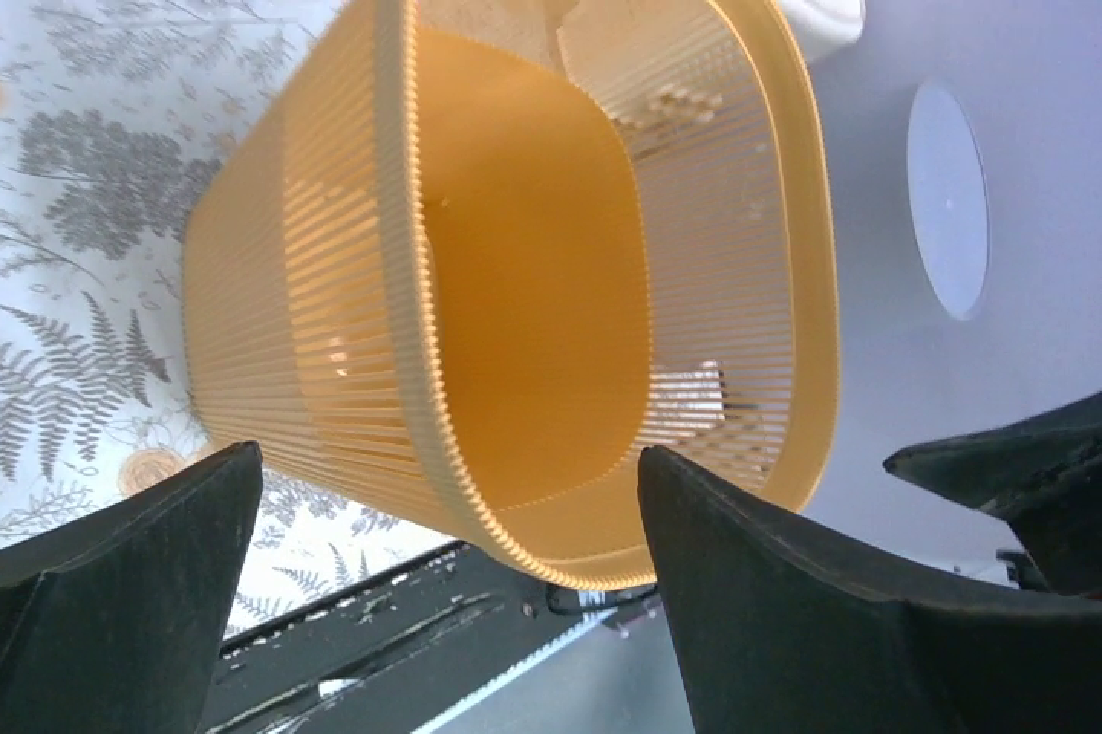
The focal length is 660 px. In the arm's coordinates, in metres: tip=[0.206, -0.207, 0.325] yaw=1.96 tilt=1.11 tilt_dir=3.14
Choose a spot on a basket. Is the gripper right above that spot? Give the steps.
Basket: at (528, 260)
Spot straight below the gripper: (139, 447)
Error right in the picture ~ 0.221 m
Error up in the picture ~ 0.130 m
Picture right, in the arm's axes = (cos(yaw), sin(yaw)) = (cos(1.96), sin(1.96)) = (-0.379, 0.925)
Picture up, in the arm's axes = (-sin(yaw), cos(yaw)) = (-0.925, -0.379)
Move = error right * picture right + error up * picture up = 0.221 * (-0.379, 0.925) + 0.130 * (-0.925, -0.379) = (-0.204, 0.155) m
Goal = tip + move = (0.206, -0.207) + (-0.204, 0.155) = (0.002, -0.052) m
Distance to move = sqrt((-0.204)**2 + 0.155**2) = 0.256 m
Lined up (within 0.02 m)? 0.256 >= 0.02, so no
